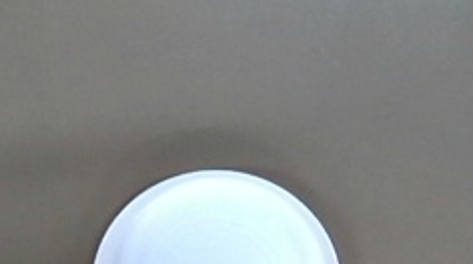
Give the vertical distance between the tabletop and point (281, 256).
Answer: Around 0 mm
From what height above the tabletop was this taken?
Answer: Around 565 mm
